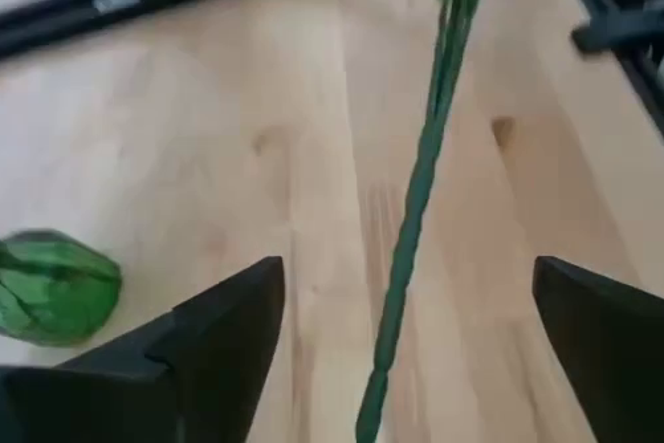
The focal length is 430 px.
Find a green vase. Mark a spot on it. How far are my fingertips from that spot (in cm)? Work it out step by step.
Where the fingertips would meet: at (410, 283), depth ≈ 11.0 cm
Green vase: at (44, 303), depth ≈ 24.9 cm
Forward = object depth - fingertip depth = 24.9 - 11.0 = 13.9 cm
Right of the fingertips ≈ -20.2 cm
Down from the fingertips ≈ 3.6 cm
Total distance = √(forward² + right² + down²) = √(13.9² + (-20.2)² + 3.6²) = 24.8 cm
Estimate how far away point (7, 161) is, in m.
0.398
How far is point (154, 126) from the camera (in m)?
0.371
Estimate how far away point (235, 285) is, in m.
0.087
